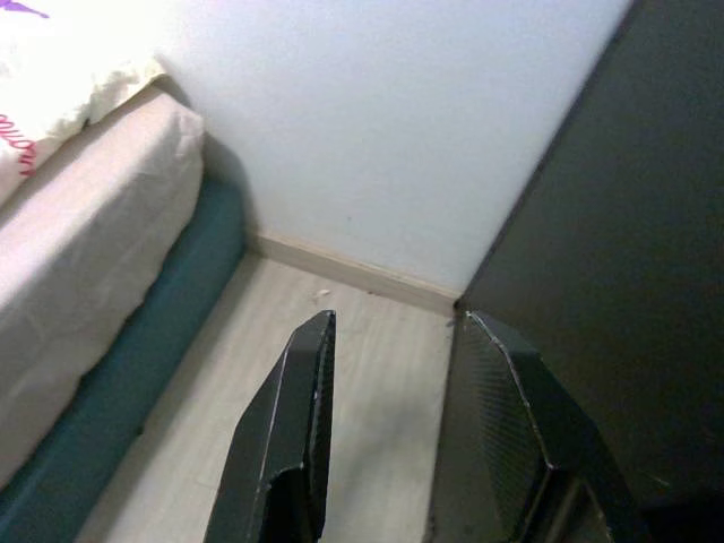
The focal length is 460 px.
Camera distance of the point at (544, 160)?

In camera coordinates, the point at (544, 160) has a depth of 61.7 centimetres.

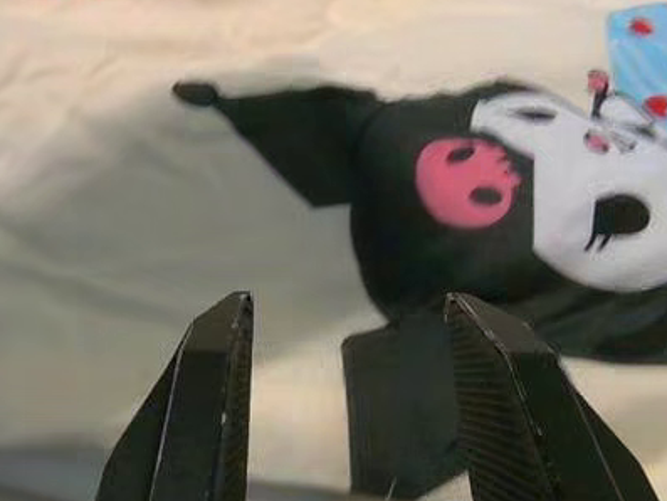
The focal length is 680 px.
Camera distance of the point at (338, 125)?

In camera coordinates, the point at (338, 125) has a depth of 26.5 centimetres.

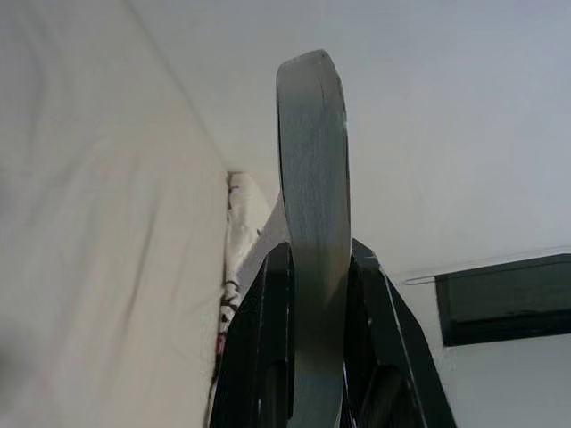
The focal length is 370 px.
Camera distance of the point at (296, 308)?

In camera coordinates, the point at (296, 308) has a depth of 8.6 centimetres.

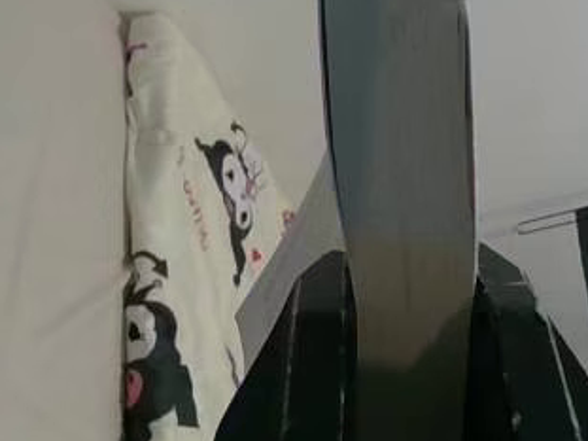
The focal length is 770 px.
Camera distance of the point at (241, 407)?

In camera coordinates, the point at (241, 407) has a depth of 7.5 centimetres.

